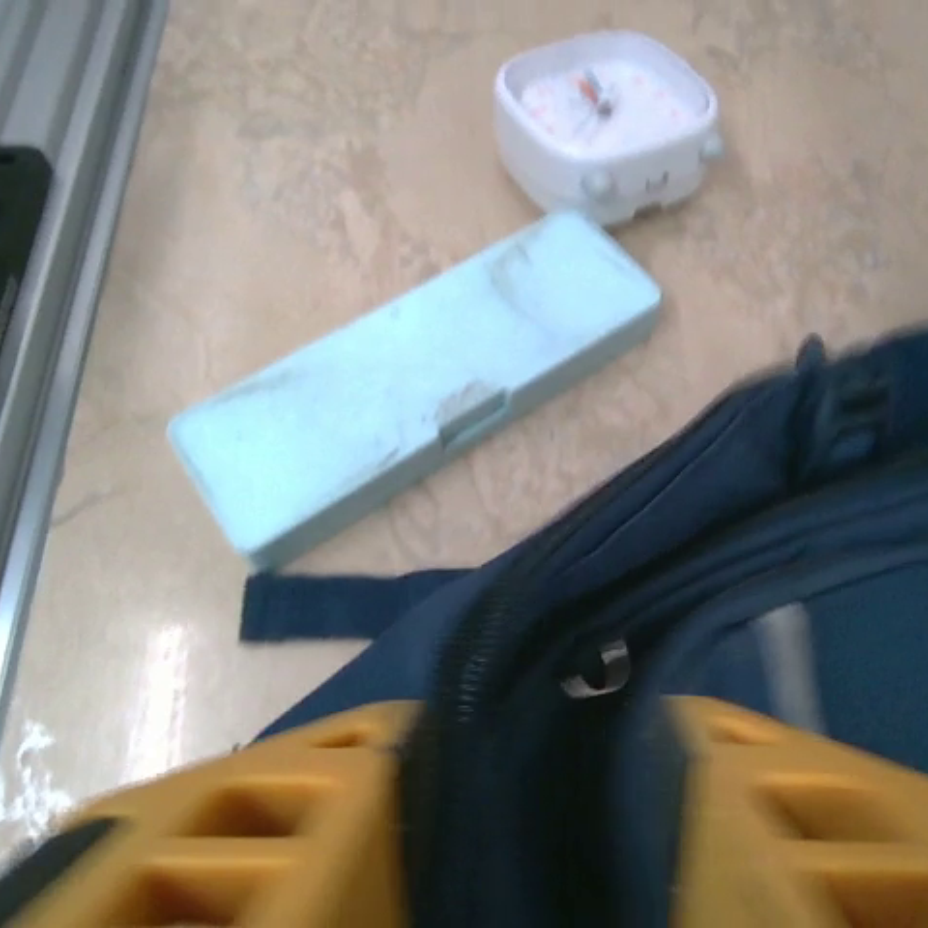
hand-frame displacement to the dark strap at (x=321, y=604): left 8.1 cm; down 9.7 cm; forward 15.1 cm
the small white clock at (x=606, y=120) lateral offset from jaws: right 2.5 cm
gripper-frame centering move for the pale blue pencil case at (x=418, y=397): left 4.9 cm; down 3.6 cm
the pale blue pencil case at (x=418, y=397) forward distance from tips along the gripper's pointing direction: 19.8 cm
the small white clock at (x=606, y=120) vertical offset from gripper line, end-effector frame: up 5.5 cm
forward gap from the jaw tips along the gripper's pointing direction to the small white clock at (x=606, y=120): 29.9 cm
